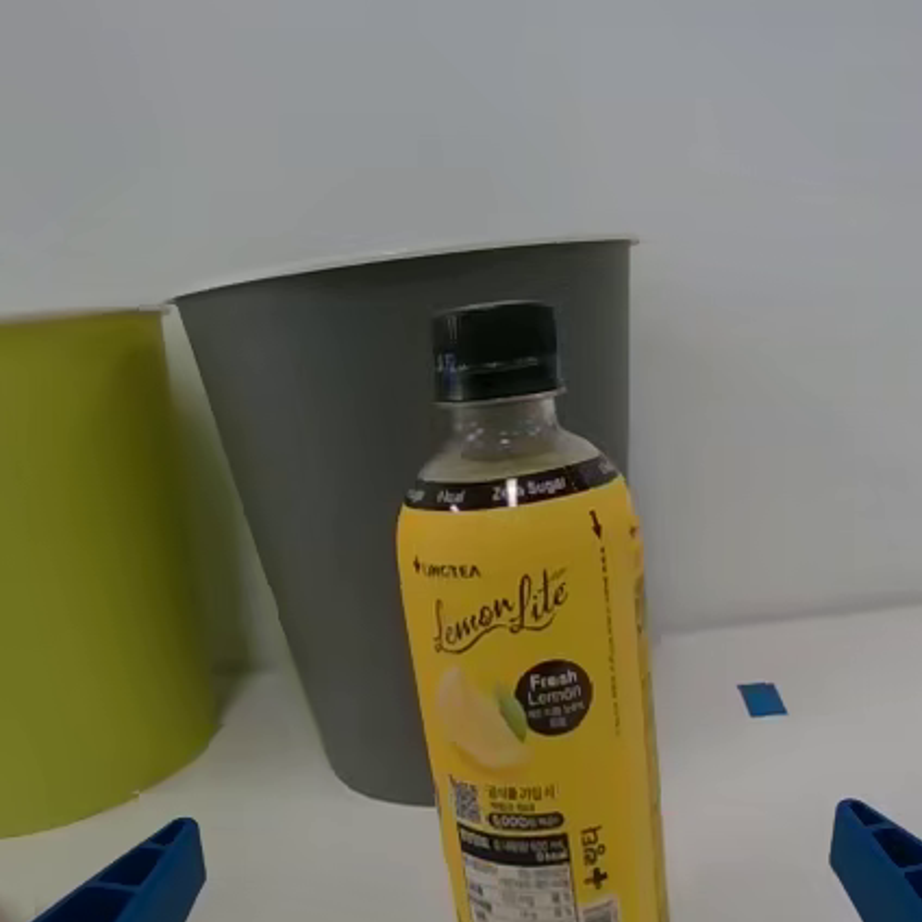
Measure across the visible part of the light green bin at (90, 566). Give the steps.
Actual size: about 23.4 cm
Edge pixels: (123, 312), (123, 803)
Size in the image = 803 - 312 = 491 px
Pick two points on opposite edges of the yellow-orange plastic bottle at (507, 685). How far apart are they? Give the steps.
Actual size: about 5.9 cm
Edge pixels: (417, 692), (649, 675)
Size in the image = sqrt((649 - 417)^2 + (692 - 675)^2) = 233 px
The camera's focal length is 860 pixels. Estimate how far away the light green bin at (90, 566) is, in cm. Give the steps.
Distance = focal length * actual size / size in the image = 860 * 23.4 / 491 = 41.0 cm
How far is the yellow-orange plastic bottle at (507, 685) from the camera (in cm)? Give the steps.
Distance = focal length * actual size / size in the image = 860 * 5.9 / 233 = 21.8 cm
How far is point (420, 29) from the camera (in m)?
0.424
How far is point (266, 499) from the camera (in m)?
0.346
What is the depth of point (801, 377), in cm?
48.7
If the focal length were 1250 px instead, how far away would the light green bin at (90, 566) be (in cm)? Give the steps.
Distance = focal length * actual size / size in the image = 1250 * 23.4 / 491 = 59.6 cm
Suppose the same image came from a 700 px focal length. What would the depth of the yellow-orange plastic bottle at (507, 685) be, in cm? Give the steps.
Distance = focal length * actual size / size in the image = 700 * 5.9 / 233 = 17.7 cm
